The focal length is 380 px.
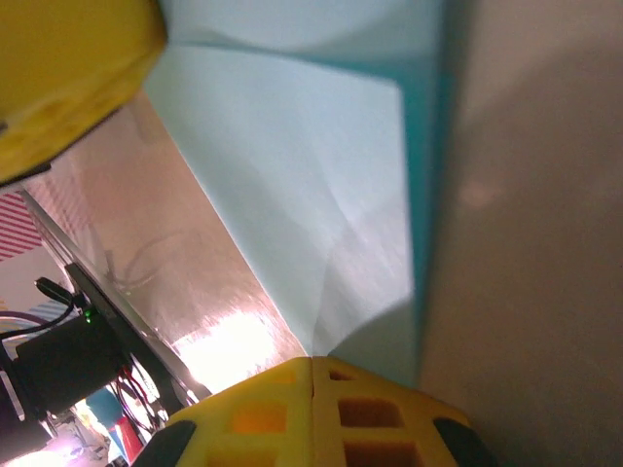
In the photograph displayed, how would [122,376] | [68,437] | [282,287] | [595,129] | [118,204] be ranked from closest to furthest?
[595,129] < [282,287] < [118,204] < [122,376] < [68,437]

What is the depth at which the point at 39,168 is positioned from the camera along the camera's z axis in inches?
4.46

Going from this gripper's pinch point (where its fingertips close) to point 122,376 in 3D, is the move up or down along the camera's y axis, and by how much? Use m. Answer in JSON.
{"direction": "down", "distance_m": 0.079}

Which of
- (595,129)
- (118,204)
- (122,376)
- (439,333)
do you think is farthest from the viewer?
(122,376)

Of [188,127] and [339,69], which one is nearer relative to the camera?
[339,69]

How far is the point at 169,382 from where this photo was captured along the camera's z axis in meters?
0.250

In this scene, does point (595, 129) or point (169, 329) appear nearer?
point (595, 129)

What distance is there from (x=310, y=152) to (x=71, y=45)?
0.048 metres

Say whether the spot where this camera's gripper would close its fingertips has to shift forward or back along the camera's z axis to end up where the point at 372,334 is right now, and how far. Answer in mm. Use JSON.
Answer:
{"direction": "back", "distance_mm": 19}

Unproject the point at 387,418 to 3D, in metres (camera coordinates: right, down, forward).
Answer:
(0.015, 0.034, 0.071)

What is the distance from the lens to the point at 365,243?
65 millimetres

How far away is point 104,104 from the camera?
0.311ft

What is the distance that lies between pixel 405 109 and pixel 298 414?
52 mm

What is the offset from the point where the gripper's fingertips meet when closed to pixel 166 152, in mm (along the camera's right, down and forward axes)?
(-41, -58, 15)

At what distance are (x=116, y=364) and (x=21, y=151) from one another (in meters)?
0.260

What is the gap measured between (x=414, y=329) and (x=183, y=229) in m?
0.083

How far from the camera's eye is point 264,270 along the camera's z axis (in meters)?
0.094

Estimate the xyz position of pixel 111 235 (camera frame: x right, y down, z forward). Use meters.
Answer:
(-0.103, 0.001, 0.201)

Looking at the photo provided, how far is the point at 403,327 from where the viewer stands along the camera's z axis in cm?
6.6

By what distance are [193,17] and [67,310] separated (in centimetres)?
32.9

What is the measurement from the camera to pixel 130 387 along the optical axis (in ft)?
1.056

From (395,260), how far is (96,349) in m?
0.301

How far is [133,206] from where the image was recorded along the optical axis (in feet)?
0.497

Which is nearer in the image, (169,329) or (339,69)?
(339,69)

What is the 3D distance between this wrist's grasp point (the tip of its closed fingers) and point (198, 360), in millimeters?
102

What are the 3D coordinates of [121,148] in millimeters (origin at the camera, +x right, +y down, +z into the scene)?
(-66, -31, 135)

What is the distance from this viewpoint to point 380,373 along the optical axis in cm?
7.7
